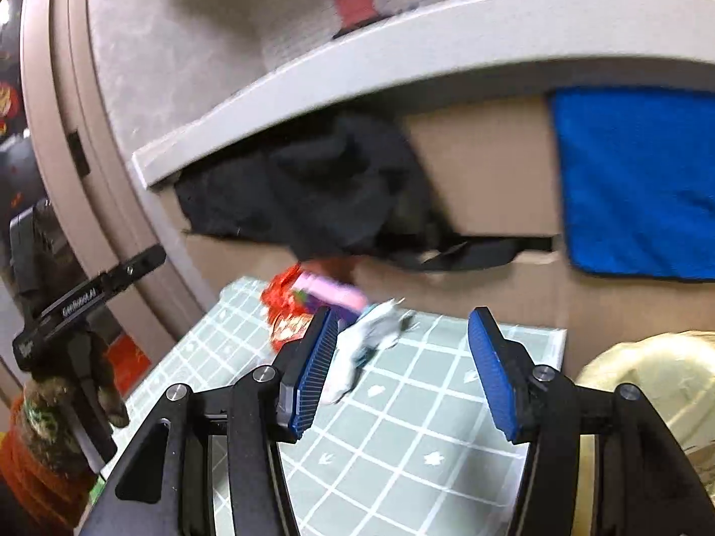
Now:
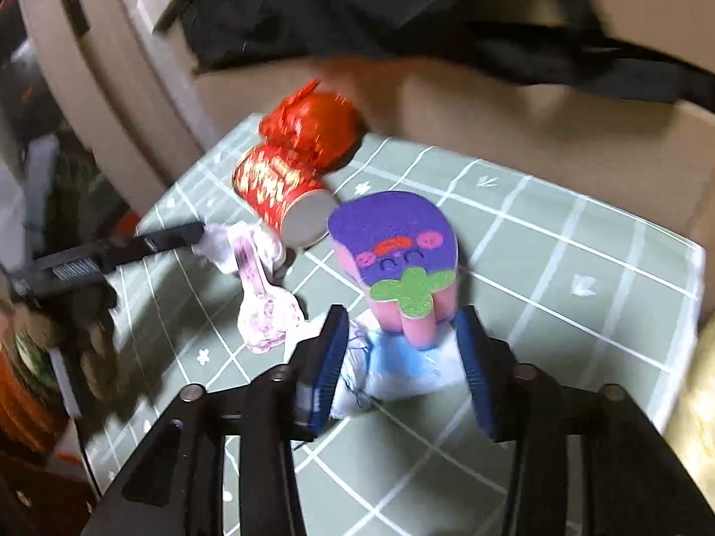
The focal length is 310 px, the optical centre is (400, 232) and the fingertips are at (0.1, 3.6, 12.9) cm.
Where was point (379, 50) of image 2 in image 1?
[337, 249]
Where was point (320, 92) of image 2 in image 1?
[301, 273]
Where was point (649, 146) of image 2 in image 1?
[505, 286]
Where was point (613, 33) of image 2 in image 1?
[464, 233]
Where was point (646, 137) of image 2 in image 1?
[502, 282]
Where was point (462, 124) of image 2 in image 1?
[394, 291]
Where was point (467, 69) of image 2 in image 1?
[388, 262]
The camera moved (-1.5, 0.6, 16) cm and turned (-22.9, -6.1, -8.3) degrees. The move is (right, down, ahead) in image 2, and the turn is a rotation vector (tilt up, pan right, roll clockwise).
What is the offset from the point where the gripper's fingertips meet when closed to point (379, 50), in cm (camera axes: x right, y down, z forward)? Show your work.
Same point in image 1: (337, 249)
Lens distortion: too large to triangulate
Depth by eye ≈ 21.8 cm
Right of the camera ≈ -1.7 cm
Down from the camera ≈ -14.7 cm
Offset = (right, down, depth) - fingertips = (-1.7, -14.7, 21.8) - (0.1, 3.6, 12.9) = (-1.8, -18.3, 8.9) cm
Would the fingertips close on that exact spot? no
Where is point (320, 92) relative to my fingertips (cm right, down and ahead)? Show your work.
Same point in image 1: (301, 273)
Lens distortion: too large to triangulate
Depth by eye ≈ 28.6 cm
Right of the camera ≈ -8.2 cm
Down from the camera ≈ -14.3 cm
Offset = (right, down, depth) - fingertips = (-8.2, -14.3, 28.6) - (0.1, 3.6, 12.9) = (-8.3, -17.9, 15.7) cm
Would the fingertips close on that exact spot? no
